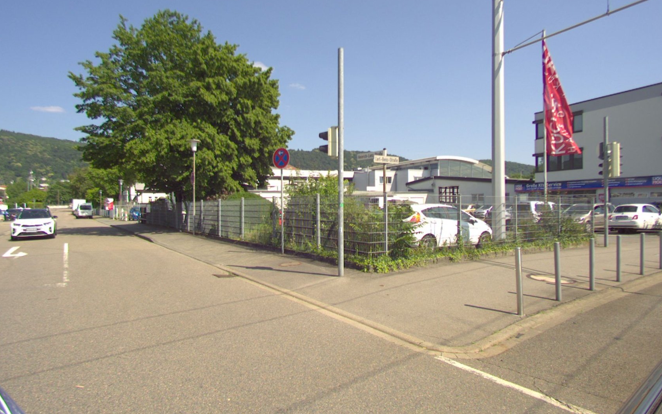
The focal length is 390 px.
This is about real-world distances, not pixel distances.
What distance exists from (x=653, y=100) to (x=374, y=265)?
37.0m

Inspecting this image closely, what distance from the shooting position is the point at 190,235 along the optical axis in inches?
753

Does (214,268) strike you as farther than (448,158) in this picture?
No

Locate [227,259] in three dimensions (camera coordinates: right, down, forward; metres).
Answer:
(-3.01, 1.48, 11.24)

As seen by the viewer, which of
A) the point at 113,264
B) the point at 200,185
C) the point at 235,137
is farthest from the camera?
the point at 235,137

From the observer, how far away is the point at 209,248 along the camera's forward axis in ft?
46.5

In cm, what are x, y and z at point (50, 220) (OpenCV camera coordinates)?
(-1452, 70, 1954)

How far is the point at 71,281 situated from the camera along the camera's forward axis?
7.99m

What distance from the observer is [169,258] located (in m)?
11.9

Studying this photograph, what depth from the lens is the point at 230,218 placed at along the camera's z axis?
51.6 ft

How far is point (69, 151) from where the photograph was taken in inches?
790

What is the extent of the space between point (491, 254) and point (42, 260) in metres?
13.0

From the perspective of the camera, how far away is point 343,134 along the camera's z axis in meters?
7.67

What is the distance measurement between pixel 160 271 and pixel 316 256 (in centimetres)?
382

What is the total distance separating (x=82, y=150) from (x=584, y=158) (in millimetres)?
41409

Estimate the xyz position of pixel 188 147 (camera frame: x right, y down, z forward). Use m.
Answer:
(-7.13, -2.90, 19.14)

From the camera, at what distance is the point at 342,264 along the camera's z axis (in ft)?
29.0

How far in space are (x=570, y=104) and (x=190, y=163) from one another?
1631 centimetres

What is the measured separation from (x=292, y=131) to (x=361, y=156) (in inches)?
587

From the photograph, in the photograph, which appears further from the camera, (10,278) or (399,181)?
(399,181)

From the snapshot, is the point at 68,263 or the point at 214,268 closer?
the point at 214,268

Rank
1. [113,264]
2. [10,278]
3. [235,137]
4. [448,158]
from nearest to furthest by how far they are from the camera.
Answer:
[10,278] → [113,264] → [235,137] → [448,158]

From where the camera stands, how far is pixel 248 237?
13530mm
